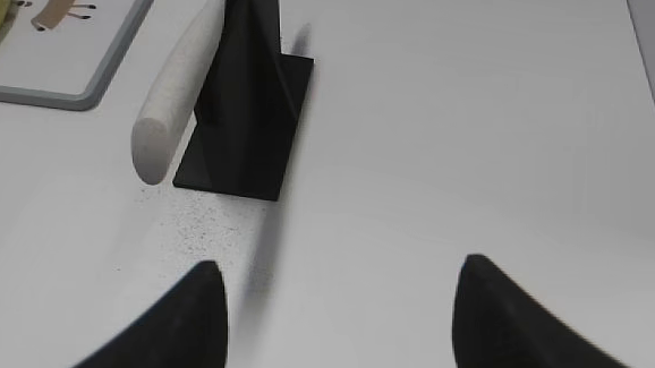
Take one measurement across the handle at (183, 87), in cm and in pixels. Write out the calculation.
True size ≈ 2.1 cm
Endpoints: (157, 76), (198, 93)
Size in the image = √((198 - 157)² + (93 - 76)²) = 44 px
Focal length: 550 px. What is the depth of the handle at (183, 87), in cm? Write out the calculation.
Distance = focal length · true size / size in the image = 550 · 2.1 / 44 = 26.2 cm
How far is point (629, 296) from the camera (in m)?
0.382
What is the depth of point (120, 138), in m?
0.436
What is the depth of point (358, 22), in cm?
53.4
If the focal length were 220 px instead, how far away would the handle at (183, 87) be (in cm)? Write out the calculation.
Distance = focal length · true size / size in the image = 220 · 2.1 / 44 = 10.5 cm
